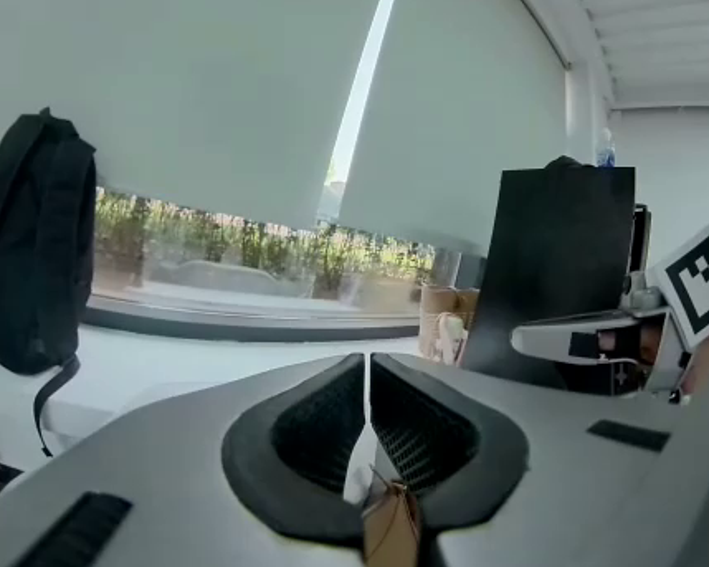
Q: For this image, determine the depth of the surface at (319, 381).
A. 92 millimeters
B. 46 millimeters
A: A
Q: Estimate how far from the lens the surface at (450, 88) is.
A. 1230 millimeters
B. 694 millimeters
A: B
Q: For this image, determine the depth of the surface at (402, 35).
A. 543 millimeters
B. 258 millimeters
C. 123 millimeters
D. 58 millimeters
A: A
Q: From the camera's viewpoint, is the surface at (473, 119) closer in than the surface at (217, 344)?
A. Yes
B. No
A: B
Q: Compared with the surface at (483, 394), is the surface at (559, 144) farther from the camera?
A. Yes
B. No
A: A
